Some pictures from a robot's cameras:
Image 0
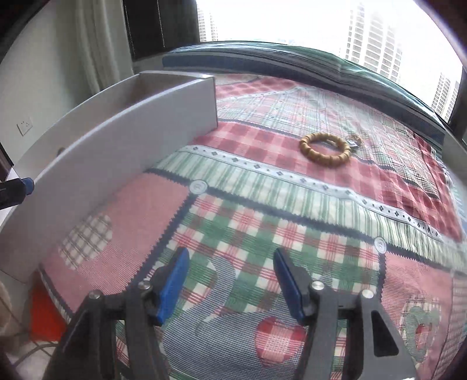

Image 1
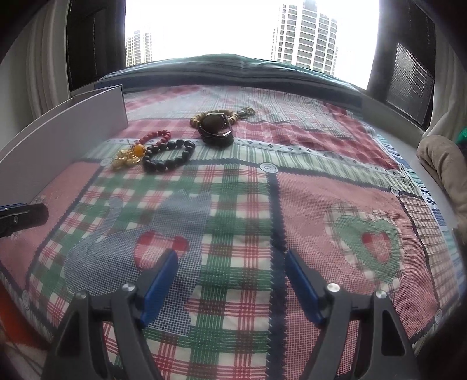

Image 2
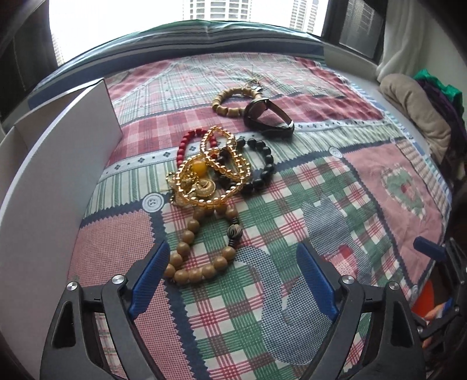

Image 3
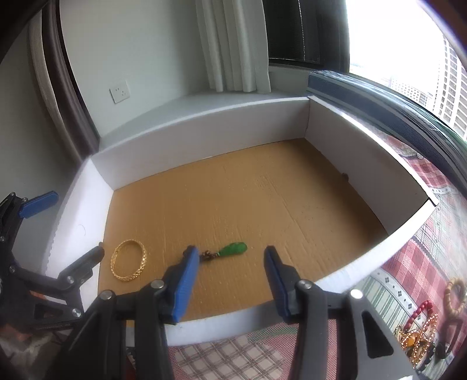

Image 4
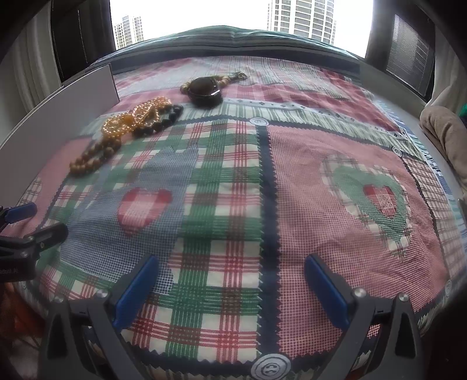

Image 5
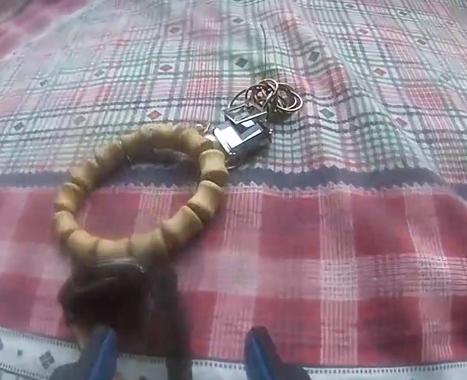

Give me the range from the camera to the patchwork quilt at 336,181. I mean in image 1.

218 mm.

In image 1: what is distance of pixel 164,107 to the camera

408 mm.

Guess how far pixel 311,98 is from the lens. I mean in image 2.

311 mm.

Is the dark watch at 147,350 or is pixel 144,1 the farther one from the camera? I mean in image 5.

Pixel 144,1.

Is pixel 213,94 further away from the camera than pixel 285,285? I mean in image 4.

Yep.

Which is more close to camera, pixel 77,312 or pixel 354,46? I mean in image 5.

Pixel 77,312.

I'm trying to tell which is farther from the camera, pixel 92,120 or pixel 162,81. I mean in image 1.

Pixel 162,81.

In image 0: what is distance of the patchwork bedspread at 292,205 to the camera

205 mm.

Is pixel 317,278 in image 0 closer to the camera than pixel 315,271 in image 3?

Yep.

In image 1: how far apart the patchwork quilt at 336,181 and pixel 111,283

281 mm.

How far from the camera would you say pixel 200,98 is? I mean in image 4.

229 mm.

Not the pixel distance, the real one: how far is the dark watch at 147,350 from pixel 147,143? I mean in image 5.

108 mm.

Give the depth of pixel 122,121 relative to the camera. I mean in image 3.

696 mm.

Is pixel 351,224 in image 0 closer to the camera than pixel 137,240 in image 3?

Yep.

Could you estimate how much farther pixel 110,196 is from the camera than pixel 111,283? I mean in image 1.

71 mm.

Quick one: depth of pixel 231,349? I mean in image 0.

114 mm.

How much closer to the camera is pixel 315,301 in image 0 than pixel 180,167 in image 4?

93 mm.

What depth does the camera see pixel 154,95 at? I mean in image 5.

232 mm.

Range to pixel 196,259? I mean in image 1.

135 mm.

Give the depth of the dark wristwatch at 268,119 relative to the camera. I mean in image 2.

257 mm.

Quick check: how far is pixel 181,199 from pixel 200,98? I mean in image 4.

175 mm.

